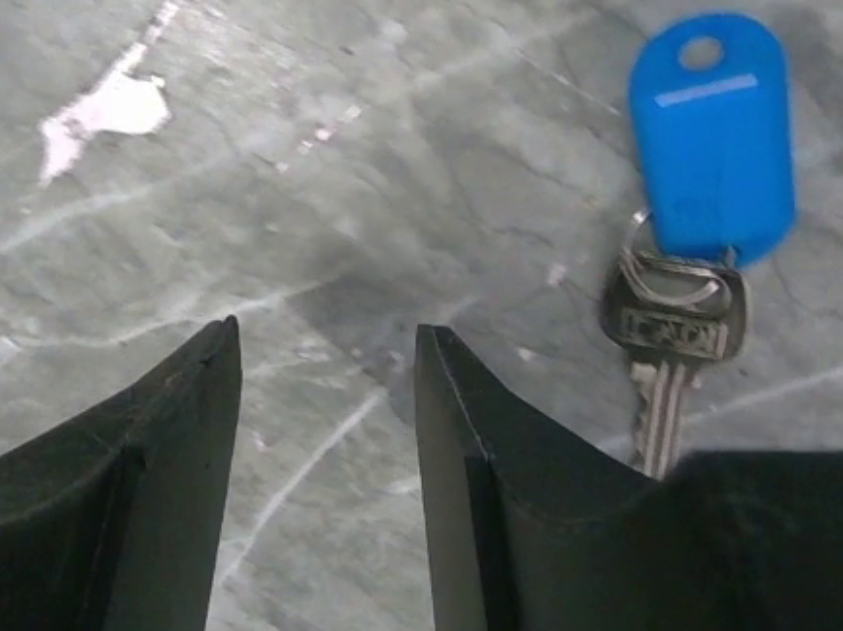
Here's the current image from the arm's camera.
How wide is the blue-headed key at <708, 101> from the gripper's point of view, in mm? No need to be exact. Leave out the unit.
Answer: 22
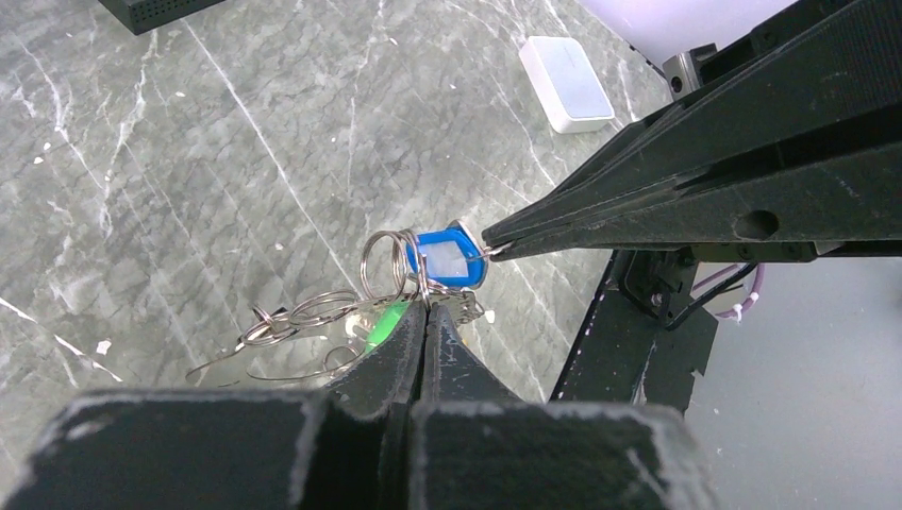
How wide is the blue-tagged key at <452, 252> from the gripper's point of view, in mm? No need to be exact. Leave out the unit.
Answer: 20
